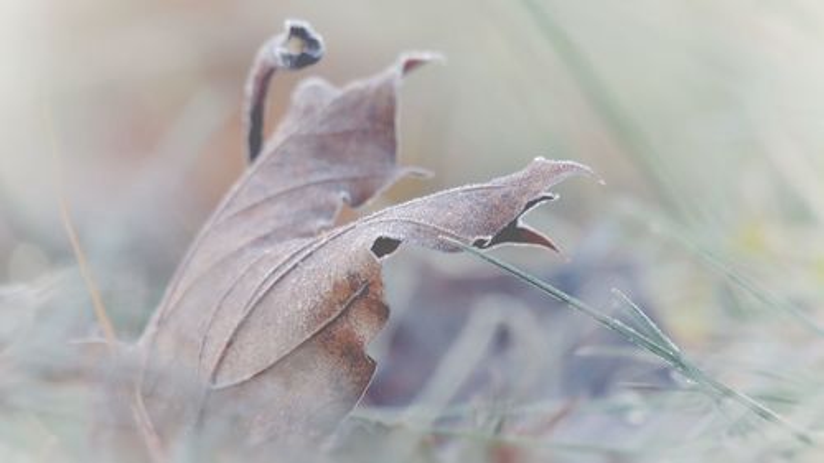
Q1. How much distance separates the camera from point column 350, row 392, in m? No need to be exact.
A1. About 0.26m

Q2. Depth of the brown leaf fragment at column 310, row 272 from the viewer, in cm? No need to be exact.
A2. About 27cm

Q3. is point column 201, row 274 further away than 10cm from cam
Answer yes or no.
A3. Yes

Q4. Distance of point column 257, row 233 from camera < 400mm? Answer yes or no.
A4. Yes

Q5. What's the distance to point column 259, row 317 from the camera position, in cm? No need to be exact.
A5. About 28cm

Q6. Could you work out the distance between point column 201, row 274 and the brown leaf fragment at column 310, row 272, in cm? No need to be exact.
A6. About 3cm

